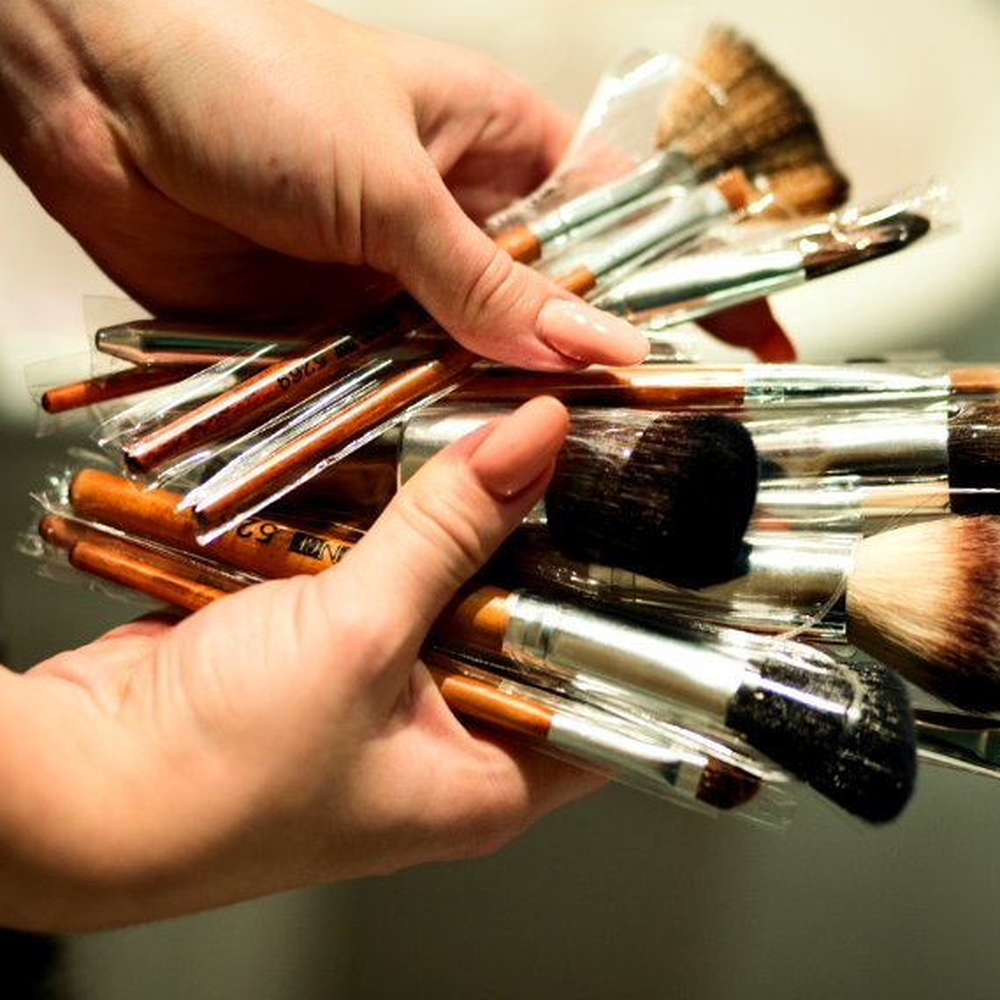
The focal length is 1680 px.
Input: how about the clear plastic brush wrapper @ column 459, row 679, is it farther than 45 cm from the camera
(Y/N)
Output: N
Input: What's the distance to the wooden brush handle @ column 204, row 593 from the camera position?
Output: Around 36.1 cm
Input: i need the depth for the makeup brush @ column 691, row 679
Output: Around 32.5 cm
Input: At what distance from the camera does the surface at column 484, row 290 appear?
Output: Around 35.1 cm
